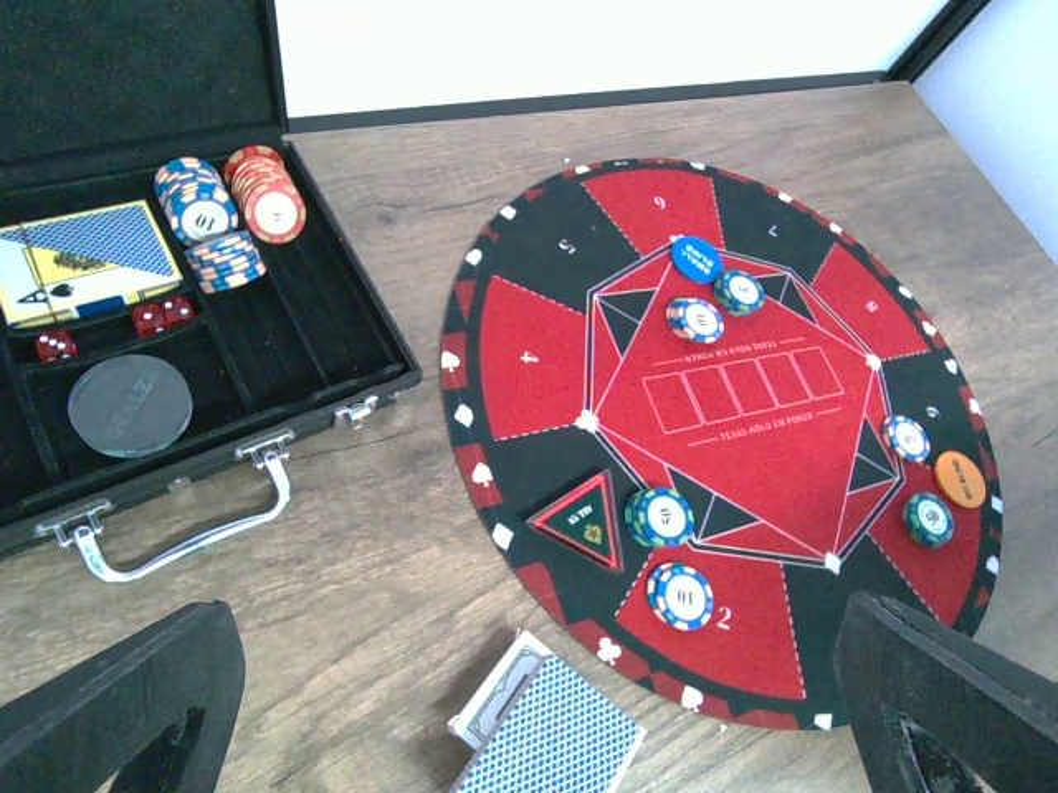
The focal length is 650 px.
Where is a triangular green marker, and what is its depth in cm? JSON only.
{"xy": [582, 519], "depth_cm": 42.1}
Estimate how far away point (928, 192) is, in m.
0.723
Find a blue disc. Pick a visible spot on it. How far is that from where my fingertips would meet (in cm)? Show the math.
Where the fingertips would meet: pixel (539, 638), depth ≈ 9.5 cm
Blue disc: pixel (696, 256), depth ≈ 55.7 cm
Ahead = object depth - fingertip depth = 55.7 - 9.5 = 46.2 cm
Right of the fingertips ≈ 13.8 cm
Down from the fingertips ≈ -16.0 cm
Distance = √(ahead² + right² + down²) = √(46.2² + 13.8² + (-16.0)²) = 50.8 cm
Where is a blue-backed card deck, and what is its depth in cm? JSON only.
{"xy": [554, 727], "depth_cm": 33.0}
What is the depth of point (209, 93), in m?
0.411
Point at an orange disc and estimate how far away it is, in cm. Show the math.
Position in the image: (959, 479)
Opposite edges: (942, 452), (977, 506)
Apparent size = √((977 - 942)² + (506 - 452)²) = 64 px
Physical size ≈ 5.0 cm
Depth = focal length × physical size / apparent size = 650 × 5.0 / 64 = 50.8 cm
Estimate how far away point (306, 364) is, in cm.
40.6
